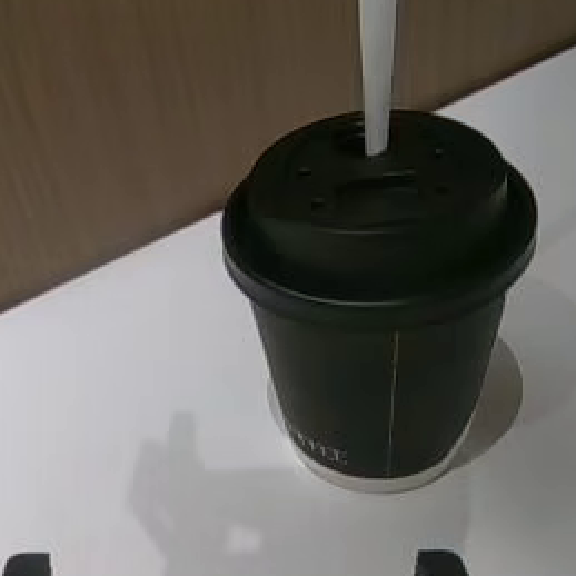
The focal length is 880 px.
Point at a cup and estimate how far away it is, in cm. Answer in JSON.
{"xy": [374, 263], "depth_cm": 23.3}
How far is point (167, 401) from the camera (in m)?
0.347
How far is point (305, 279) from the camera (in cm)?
24.2
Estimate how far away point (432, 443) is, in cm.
29.4
